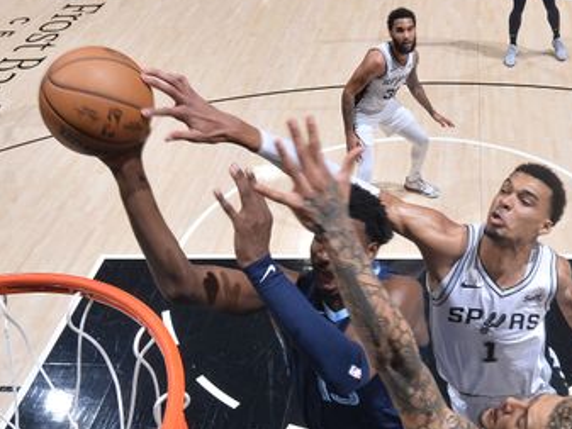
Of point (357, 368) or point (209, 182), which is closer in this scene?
point (357, 368)

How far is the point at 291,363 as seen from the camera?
285 cm

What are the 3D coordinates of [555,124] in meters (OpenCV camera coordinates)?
(2.52, -0.86, 6.95)

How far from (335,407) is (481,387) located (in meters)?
0.87

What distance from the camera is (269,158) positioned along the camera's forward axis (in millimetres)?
2407

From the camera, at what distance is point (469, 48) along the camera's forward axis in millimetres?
8640

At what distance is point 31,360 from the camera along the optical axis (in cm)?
513

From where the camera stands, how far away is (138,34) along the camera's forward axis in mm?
9861

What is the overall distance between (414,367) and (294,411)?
2641mm

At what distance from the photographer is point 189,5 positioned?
34.9 feet

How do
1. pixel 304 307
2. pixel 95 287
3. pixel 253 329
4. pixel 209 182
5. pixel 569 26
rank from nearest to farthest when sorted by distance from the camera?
pixel 304 307 < pixel 95 287 < pixel 253 329 < pixel 209 182 < pixel 569 26

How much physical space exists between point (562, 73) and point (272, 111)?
9.99 feet

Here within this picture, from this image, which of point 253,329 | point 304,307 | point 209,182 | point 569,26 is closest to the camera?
point 304,307

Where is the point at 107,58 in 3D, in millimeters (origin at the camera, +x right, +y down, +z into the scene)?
(-602, -537, 2924)

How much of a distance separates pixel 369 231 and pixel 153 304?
285 centimetres

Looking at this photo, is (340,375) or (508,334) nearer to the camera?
(340,375)

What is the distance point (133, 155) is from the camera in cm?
269

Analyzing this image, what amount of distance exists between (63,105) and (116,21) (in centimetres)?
793

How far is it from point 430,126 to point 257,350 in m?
3.24

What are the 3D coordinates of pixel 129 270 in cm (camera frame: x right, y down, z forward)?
(-110, 42, 586)

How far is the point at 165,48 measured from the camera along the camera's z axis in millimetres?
9439

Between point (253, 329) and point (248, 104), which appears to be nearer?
point (253, 329)

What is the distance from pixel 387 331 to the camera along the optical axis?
1.91 m
